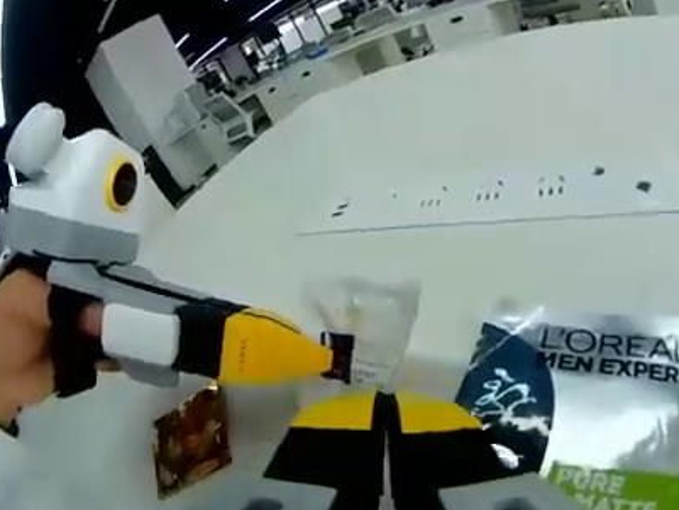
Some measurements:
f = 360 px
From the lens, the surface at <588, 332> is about 11 centimetres away.
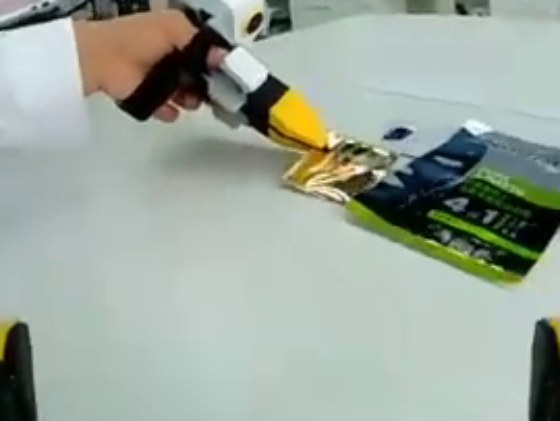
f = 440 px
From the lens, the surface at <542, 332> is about 10 centimetres away.
